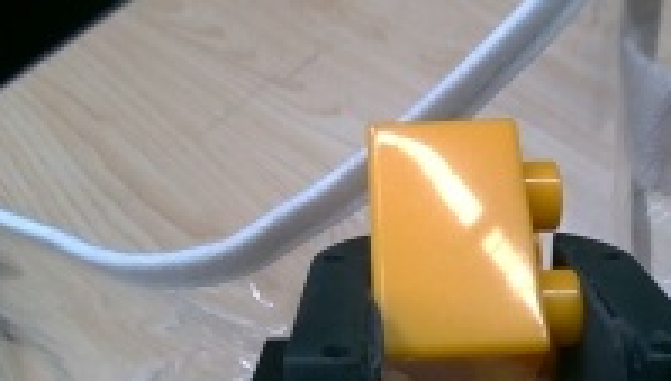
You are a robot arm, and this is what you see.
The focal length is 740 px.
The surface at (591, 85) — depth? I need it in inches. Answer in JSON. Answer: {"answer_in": 15.3}
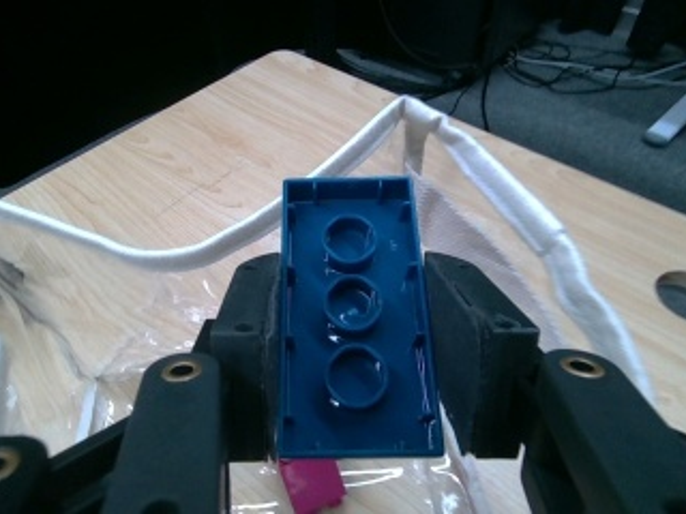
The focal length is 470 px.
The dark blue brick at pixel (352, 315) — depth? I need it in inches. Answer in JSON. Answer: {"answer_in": 3.7}
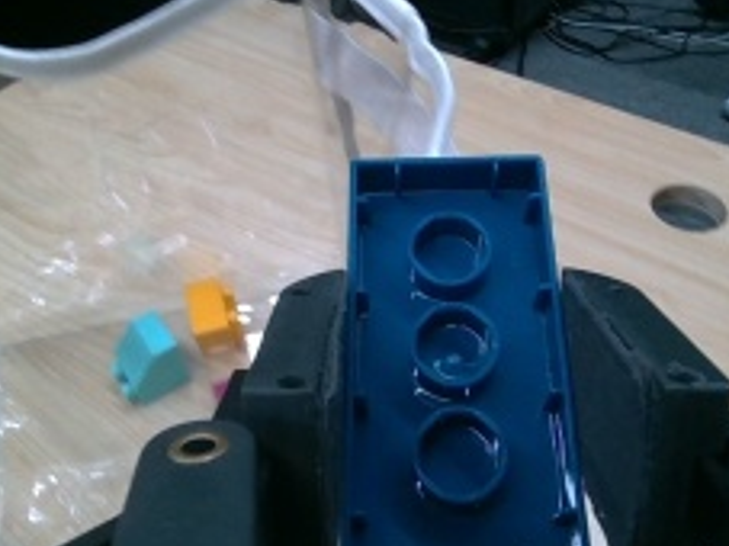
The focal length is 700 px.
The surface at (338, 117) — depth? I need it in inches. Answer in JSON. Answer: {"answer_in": 13.6}
